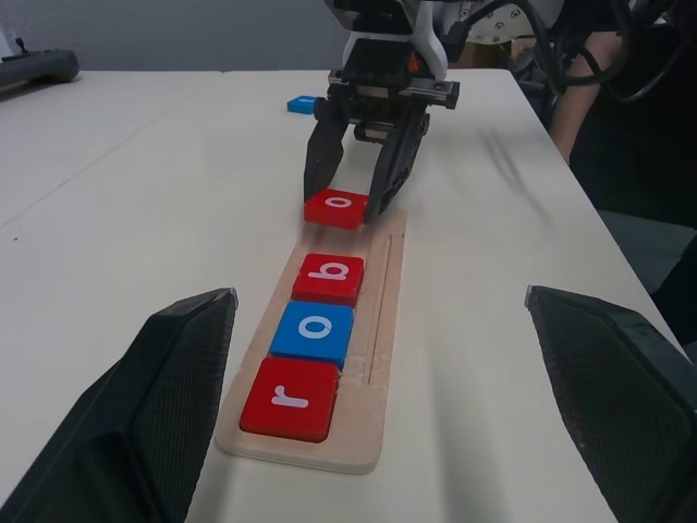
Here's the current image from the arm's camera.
Depth reading at the wooden tray at (370,361)? Round it. Answer in a sentence.
Answer: The wooden tray at (370,361) appears at a camera distance of 17 cm.
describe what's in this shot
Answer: A black robotic gripper at the top holds a red letter tile over a wooden tray with red and blue letter tiles on a white table, with another gripper's dark fingers in the foreground.
Measure point (428,214) to the wooden tray at (370,361), straight line. Round it. Answer in a sentence.
Answer: The vector from point (428,214) to the wooden tray at (370,361) has a length of 12 cm.
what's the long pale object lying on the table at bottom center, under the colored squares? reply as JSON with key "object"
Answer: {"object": "wooden tray"}
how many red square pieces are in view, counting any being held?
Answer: There are three red square pieces.
What distance is point (259,318) from the camera at? Round it. Answer in a sentence.
Answer: The depth of point (259,318) is 19 cm.
What's the distance to point (428,214) from the camera position? Round it. Answer in a sentence.
Answer: By my estimate, point (428,214) is 26 cm from the camera.
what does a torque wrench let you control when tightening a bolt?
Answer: The tightening torque applied
